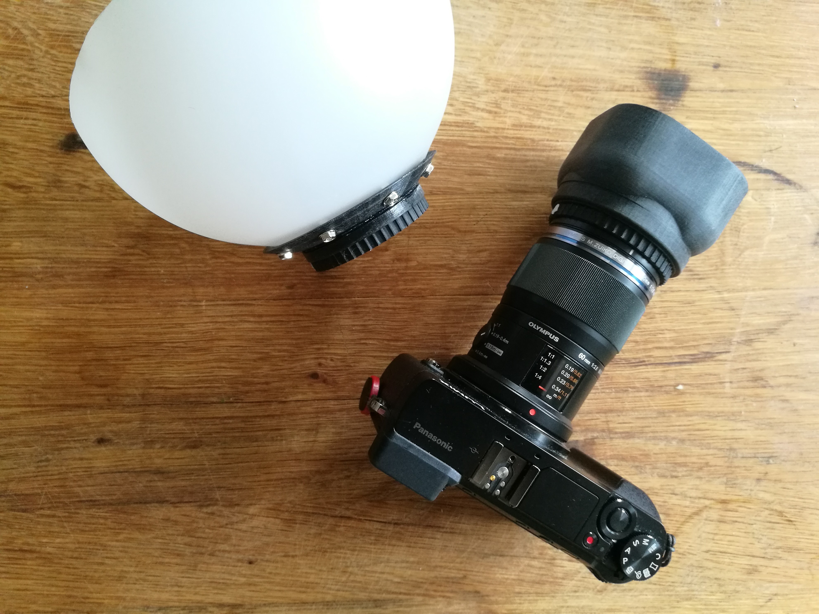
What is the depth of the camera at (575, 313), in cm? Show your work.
Opposite edges: (685, 127), (500, 513)
Real size ≈ 17.8 cm
Apparent size = √((685 - 500)² + (513 - 127)²) = 428 px
Focal length ≈ 640 px
Depth = focal length · real size / apparent size = 640 · 17.8 / 428 = 26.6 cm
